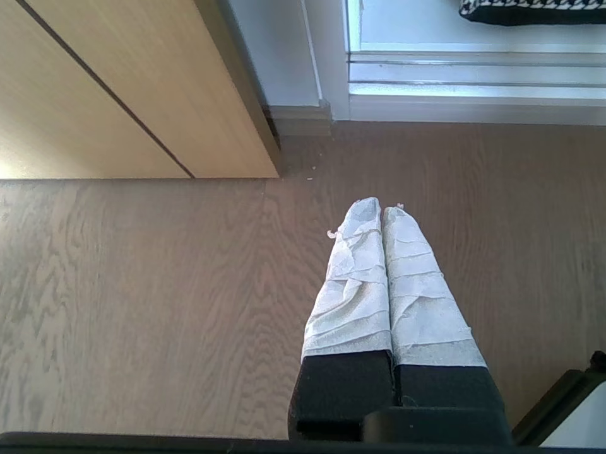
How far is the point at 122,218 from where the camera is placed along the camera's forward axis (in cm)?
75.7

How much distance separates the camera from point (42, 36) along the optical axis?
0.42 m

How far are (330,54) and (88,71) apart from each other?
1.020 feet

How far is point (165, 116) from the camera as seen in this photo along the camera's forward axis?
0.55m

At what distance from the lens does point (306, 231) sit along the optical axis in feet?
2.33

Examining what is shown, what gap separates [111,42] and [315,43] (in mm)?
265

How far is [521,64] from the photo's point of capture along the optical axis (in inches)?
26.74

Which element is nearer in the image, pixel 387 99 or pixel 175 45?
pixel 175 45

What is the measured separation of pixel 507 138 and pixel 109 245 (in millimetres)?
731

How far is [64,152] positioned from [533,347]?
0.79 metres

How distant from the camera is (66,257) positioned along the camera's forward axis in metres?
0.75

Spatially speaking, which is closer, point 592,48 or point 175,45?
point 175,45

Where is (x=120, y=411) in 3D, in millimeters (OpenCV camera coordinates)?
(-280, 286, 656)

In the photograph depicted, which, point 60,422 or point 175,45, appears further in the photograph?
point 60,422

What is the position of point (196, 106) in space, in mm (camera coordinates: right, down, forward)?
(-130, -149, 523)

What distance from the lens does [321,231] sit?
2.316ft

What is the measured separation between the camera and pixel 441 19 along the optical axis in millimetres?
714

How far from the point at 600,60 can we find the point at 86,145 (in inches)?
33.16

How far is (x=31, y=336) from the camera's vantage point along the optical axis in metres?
0.71

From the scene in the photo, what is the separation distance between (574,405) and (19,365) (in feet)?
2.59

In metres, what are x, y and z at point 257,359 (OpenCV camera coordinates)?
(-0.070, 0.208, 0.653)
